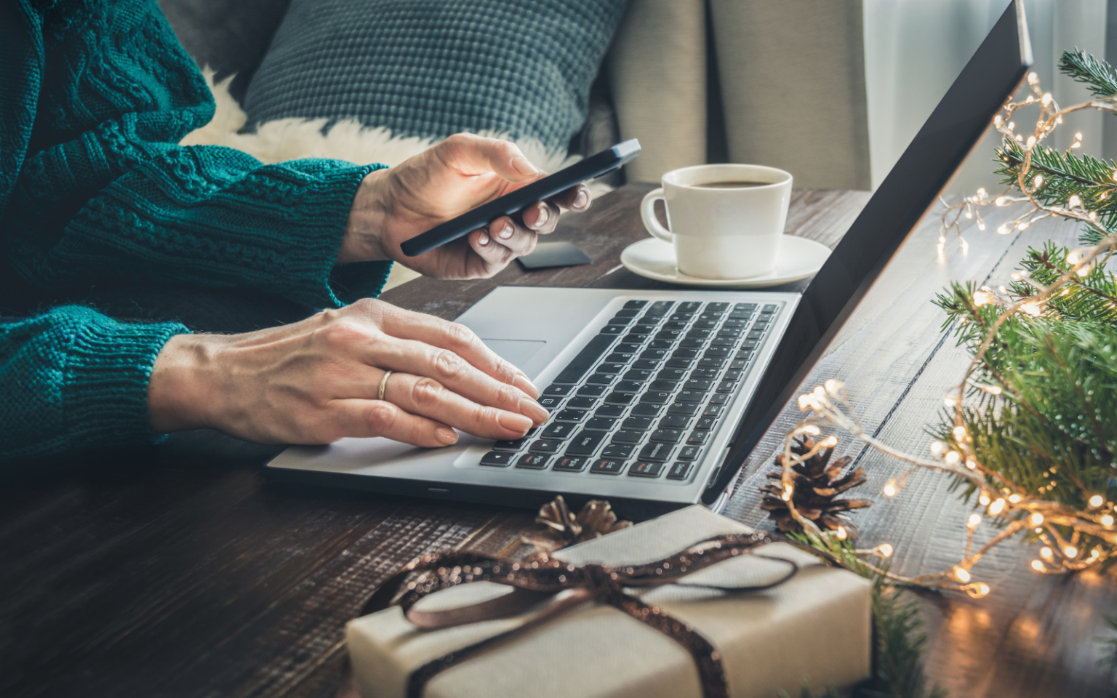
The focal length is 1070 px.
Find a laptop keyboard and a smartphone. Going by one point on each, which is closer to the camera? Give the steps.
Laptop keyboard: at (643, 392), depth ≈ 52.8 cm
Smartphone: at (523, 197), depth ≈ 64.3 cm
Depths: 52.8 < 64.3
Closer: laptop keyboard
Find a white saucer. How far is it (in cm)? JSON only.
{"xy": [785, 272], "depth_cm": 69.7}
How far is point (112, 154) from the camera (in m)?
0.68
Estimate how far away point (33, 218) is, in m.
0.69
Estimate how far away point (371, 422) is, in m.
0.49
